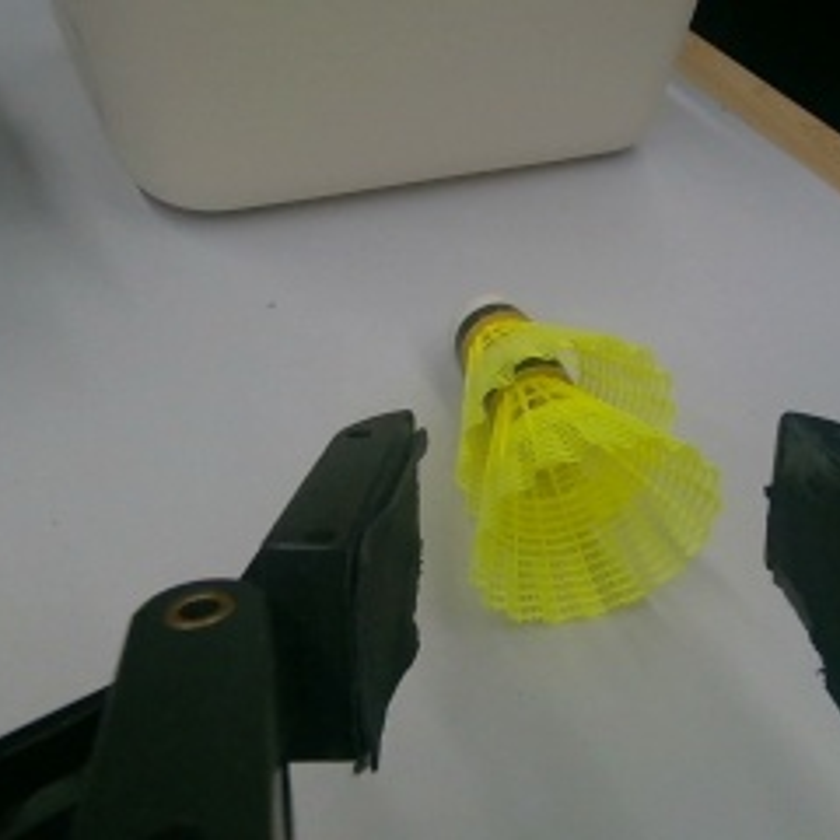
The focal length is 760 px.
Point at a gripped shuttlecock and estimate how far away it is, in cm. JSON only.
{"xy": [589, 491], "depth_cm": 21.9}
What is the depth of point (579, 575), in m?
0.21
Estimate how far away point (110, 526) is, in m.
0.20
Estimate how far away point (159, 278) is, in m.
0.26
